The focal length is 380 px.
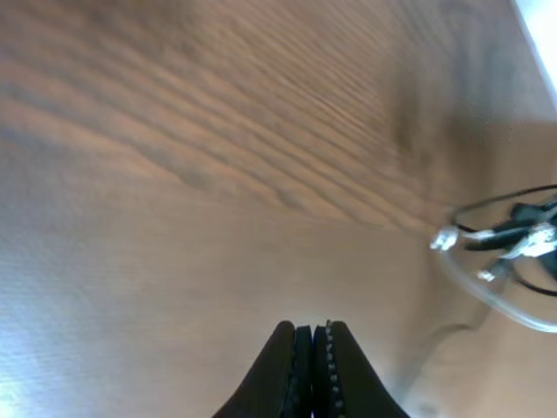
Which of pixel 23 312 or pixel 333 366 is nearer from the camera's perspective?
pixel 333 366

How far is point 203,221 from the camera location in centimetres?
25.8

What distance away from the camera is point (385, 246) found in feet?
1.386

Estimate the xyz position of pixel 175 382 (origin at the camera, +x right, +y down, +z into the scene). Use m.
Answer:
(-0.073, 0.124, 0.276)

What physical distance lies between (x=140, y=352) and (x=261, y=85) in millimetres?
194

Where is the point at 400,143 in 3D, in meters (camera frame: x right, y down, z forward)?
(0.131, -0.070, 0.392)

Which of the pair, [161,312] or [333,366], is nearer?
[333,366]

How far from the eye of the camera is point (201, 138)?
0.796ft

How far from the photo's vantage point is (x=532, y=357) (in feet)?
2.760

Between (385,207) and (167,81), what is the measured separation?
266mm

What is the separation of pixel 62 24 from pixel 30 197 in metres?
0.083

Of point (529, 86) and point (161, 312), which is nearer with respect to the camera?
point (161, 312)

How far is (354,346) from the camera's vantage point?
77mm

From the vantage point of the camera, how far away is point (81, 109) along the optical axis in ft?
0.644

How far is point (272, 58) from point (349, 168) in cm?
12.9

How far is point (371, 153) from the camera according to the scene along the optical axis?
1.188 feet

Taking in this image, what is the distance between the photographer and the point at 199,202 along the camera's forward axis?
252mm

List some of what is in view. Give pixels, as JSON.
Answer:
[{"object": "cables", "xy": [552, 237]}]
